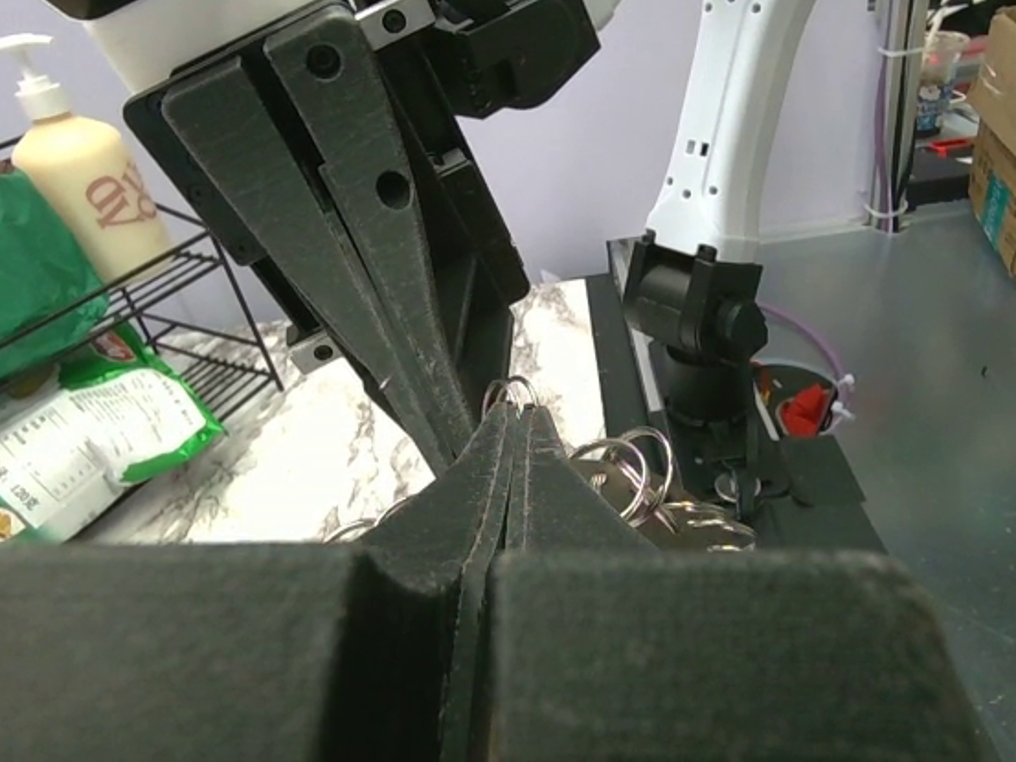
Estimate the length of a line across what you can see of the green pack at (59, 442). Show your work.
Physical size ≈ 10.7 cm
Opposite edges: (20, 381), (102, 509)
Size in pixels = sqrt((102 - 20)^2 + (509 - 381)^2) = 152 px
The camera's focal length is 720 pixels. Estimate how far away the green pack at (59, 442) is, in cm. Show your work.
Depth = focal length * physical size / size in pixels = 720 * 10.7 / 152 = 50.7 cm
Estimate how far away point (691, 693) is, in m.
0.029
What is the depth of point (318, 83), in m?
0.164
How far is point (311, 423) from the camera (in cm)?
62.6
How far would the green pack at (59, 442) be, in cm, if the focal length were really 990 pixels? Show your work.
Depth = focal length * physical size / size in pixels = 990 * 10.7 / 152 = 69.7 cm
